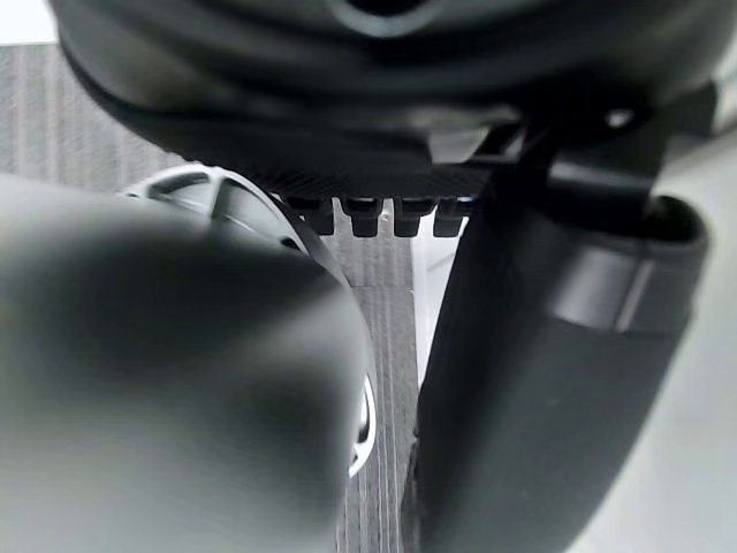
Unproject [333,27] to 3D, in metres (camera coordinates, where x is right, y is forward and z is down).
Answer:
(-0.006, 0.041, -0.032)

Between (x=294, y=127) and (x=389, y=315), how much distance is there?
54.6cm

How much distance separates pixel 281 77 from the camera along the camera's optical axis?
0.149ft

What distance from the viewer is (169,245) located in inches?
4.24

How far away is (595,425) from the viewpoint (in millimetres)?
50

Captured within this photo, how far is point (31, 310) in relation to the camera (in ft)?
0.22

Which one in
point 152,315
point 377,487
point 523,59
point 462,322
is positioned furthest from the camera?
point 377,487

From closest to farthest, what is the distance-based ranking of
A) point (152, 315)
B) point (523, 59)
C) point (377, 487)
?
point (523, 59)
point (152, 315)
point (377, 487)

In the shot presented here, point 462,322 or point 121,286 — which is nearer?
point 462,322

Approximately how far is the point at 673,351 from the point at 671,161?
1.00 inches

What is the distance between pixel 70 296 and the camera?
74mm

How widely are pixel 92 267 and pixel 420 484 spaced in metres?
0.09

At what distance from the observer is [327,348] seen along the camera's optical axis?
4.16 inches

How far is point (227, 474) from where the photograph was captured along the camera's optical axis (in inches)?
2.67

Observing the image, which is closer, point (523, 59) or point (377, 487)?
point (523, 59)

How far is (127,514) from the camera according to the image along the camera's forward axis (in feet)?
0.17

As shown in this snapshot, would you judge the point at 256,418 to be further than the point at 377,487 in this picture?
No

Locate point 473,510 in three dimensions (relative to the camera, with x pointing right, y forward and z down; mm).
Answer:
(16, 61, 38)

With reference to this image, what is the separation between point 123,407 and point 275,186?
0.05 metres

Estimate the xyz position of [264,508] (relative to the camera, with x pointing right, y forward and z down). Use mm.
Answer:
(-25, 71, 44)

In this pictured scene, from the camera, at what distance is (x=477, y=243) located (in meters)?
0.06

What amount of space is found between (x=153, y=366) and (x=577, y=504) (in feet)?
0.27
